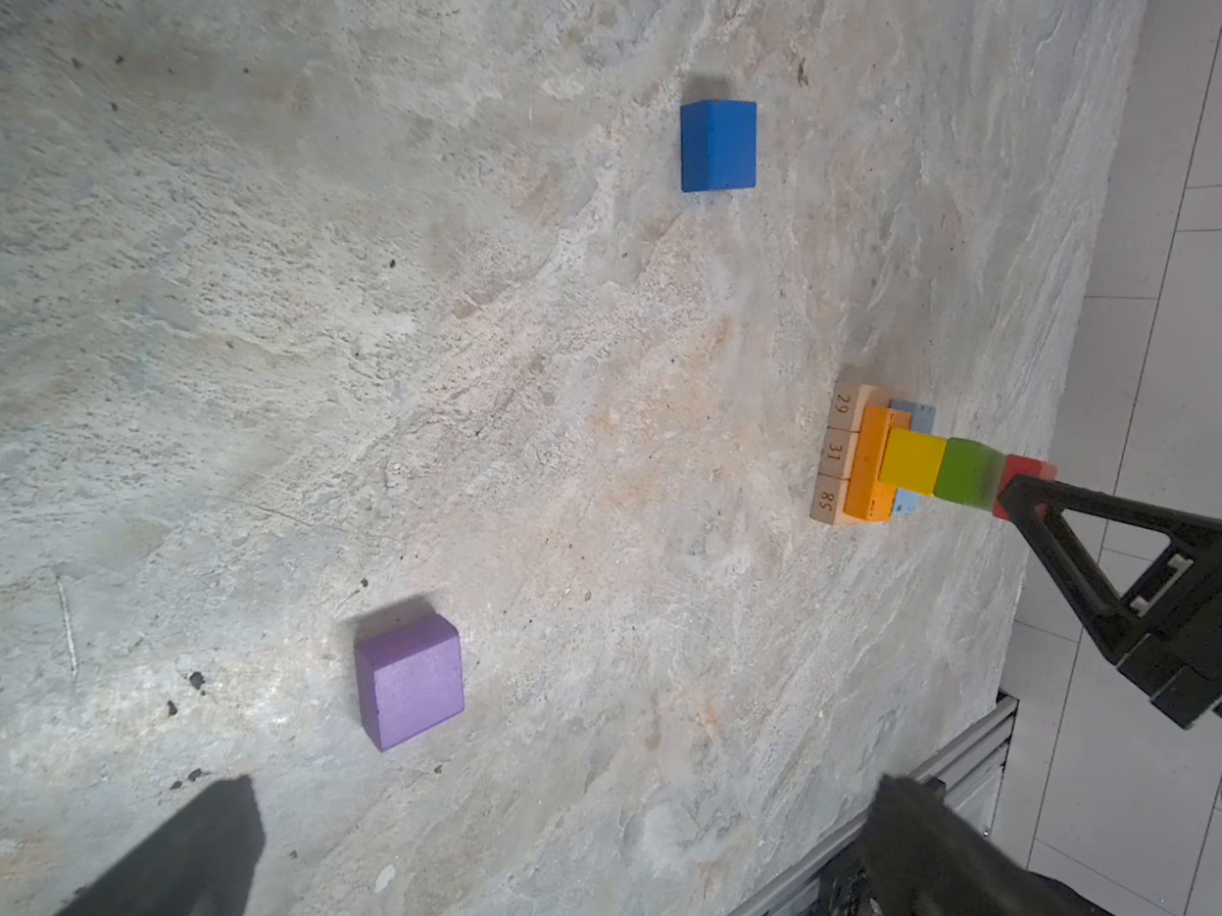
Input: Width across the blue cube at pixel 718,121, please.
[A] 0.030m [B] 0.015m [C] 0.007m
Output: A
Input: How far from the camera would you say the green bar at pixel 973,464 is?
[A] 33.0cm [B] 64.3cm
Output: A
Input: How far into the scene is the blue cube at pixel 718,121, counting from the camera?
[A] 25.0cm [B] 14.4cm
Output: A
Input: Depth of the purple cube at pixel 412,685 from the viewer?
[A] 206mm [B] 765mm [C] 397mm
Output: A
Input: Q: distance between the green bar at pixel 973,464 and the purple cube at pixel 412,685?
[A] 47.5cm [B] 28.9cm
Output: B
